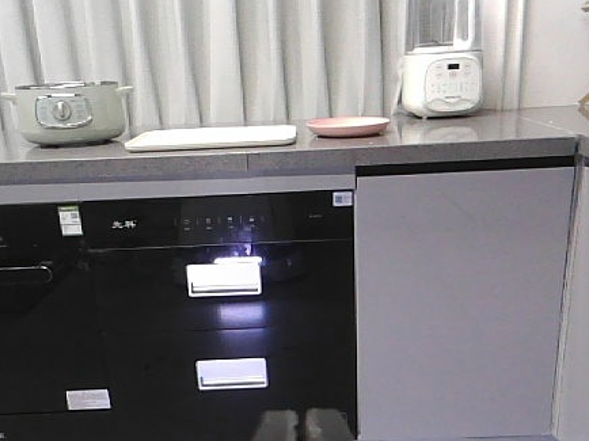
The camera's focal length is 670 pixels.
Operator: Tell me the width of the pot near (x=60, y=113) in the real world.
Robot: ~0.132 meters
